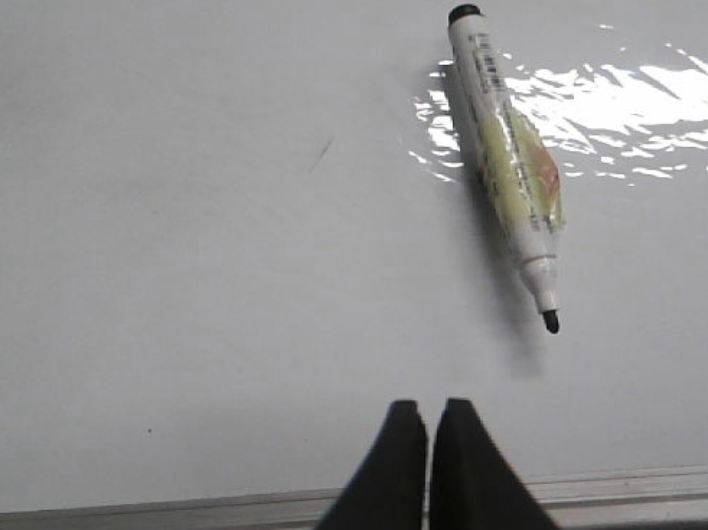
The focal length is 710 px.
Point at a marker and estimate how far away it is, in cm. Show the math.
Location: (521, 177)
Endpoints: (453, 9), (556, 266)
Span in pixels = sqrt((556 - 453)**2 + (266 - 9)**2) = 277 px
Real span ~ 10.5 cm
Distance from the camera = focal length * real span / span in pixels = 710 * 10.5 / 277 = 26.9 cm
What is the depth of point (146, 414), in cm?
24.4
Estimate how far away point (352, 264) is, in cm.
26.4
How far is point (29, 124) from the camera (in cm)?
27.8
